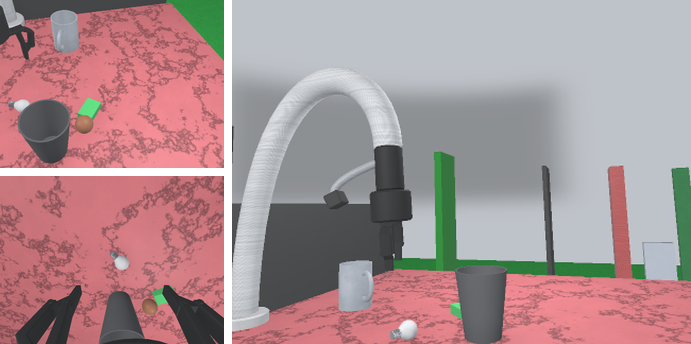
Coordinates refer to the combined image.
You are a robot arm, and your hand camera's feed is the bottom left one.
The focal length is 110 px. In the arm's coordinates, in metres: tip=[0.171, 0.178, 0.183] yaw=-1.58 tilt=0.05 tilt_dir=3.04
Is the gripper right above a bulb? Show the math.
Bulb: at (120, 261)
Spot straight below the gripper: (118, 251)
Error right in the picture ≈ 0.003 m
Error up in the picture ≈ -0.011 m
Picture right, in the arm's axes = (cos(yaw), sin(yaw)) = (cos(-1.58), sin(-1.58)) = (-0.009, -1.000)
Picture up, in the arm's axes = (-sin(yaw), cos(yaw)) = (1.000, -0.009)
Move = error right · picture right + error up · picture up = 0.003 · (-0.009, -1.000) + (-0.011) · (1.000, -0.009) = (-0.011, -0.003) m
Target = tip + move = (0.171, 0.178) + (-0.011, -0.003) = (0.160, 0.175) m
Length of the move = √((-0.011)² + (-0.003)²) = 0.011 m
Lined up (within 0.02 m)? 0.011 < 0.02, so yes
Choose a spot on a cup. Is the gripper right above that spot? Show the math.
Cup: at (120, 319)
Spot straight below the gripper: (118, 251)
Error right in the picture ≈ 0.002 m
Error up in the picture ≈ -0.104 m
Picture right, in the arm's axes = (cos(yaw), sin(yaw)) = (cos(-1.58), sin(-1.58)) = (-0.009, -1.000)
Picture up, in the arm's axes = (-sin(yaw), cos(yaw)) = (1.000, -0.009)
Move = error right · picture right + error up · picture up = 0.002 · (-0.009, -1.000) + (-0.104) · (1.000, -0.009) = (-0.104, -0.001) m
Target = tip + move = (0.171, 0.178) + (-0.104, -0.001) = (0.067, 0.177) m
Length of the move = √((-0.104)² + (-0.001)²) = 0.104 m
Lined up (within 0.02 m)? 0.104 ≥ 0.02, so no
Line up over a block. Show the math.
Block: at (159, 296)
Spot straight below the gripper: (118, 251)
Error right in the picture ≈ 0.105 m
Error up in the picture ≈ -0.115 m
Picture right, in the arm's axes = (cos(yaw), sin(yaw)) = (cos(-1.58), sin(-1.58)) = (-0.009, -1.000)
Picture up, in the arm's axes = (-sin(yaw), cos(yaw)) = (1.000, -0.009)
Move = error right · picture right + error up · picture up = 0.105 · (-0.009, -1.000) + (-0.115) · (1.000, -0.009) = (-0.116, -0.104) m
Target = tip + move = (0.171, 0.178) + (-0.116, -0.104) = (0.055, 0.074) m
Length of the move = √((-0.116)² + (-0.104)²) = 0.156 m
Lined up before the move (within 0.02 m)? 0.156 ≥ 0.02, so no
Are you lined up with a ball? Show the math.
Ball: at (149, 306)
Spot straight below the gripper: (118, 251)
Error right in the picture ≈ 0.079 m
Error up in the picture ≈ -0.135 m
Picture right, in the arm's axes = (cos(yaw), sin(yaw)) = (cos(-1.58), sin(-1.58)) = (-0.009, -1.000)
Picture up, in the arm's axes = (-sin(yaw), cos(yaw)) = (1.000, -0.009)
Move = error right · picture right + error up · picture up = 0.079 · (-0.009, -1.000) + (-0.135) · (1.000, -0.009) = (-0.136, -0.078) m
Target = tip + move = (0.171, 0.178) + (-0.136, -0.078) = (0.035, 0.100) m
Length of the move = √((-0.136)² + (-0.078)²) = 0.157 m
Lined up (within 0.02 m)? 0.157 ≥ 0.02, so no
